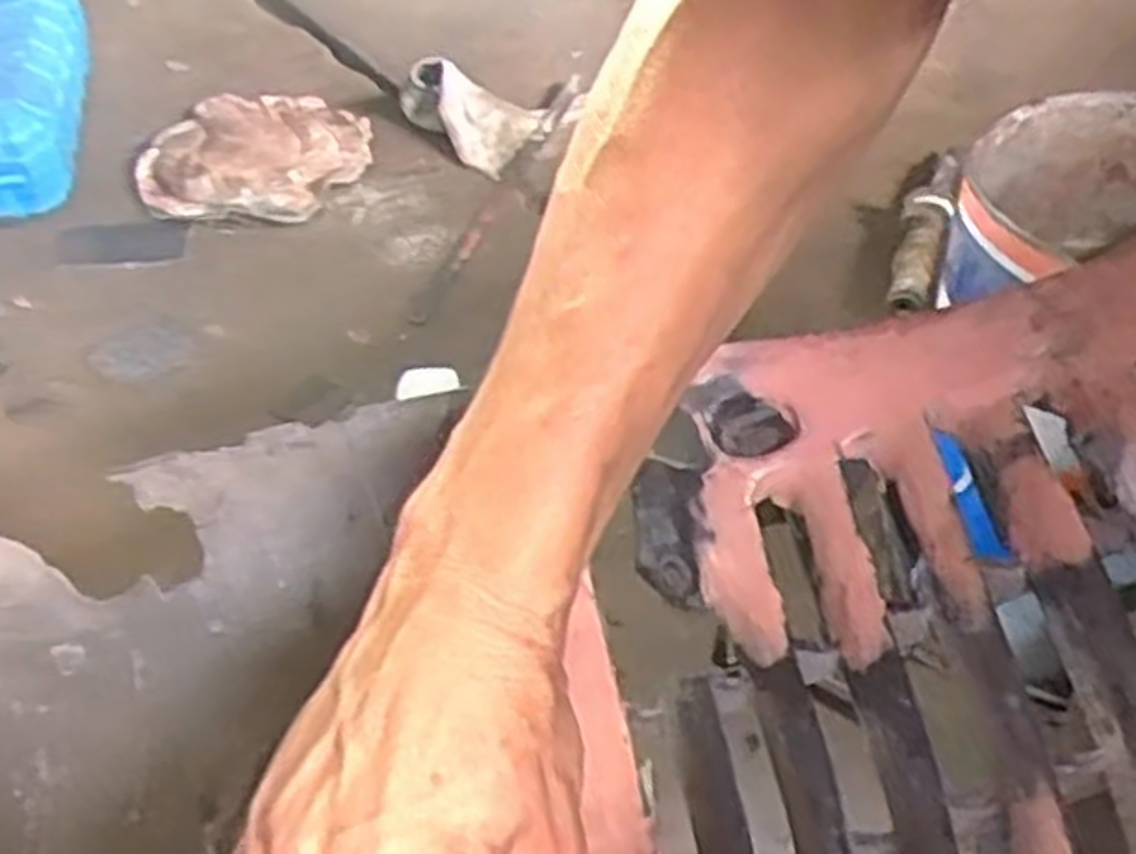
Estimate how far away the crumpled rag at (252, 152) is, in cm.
83.8
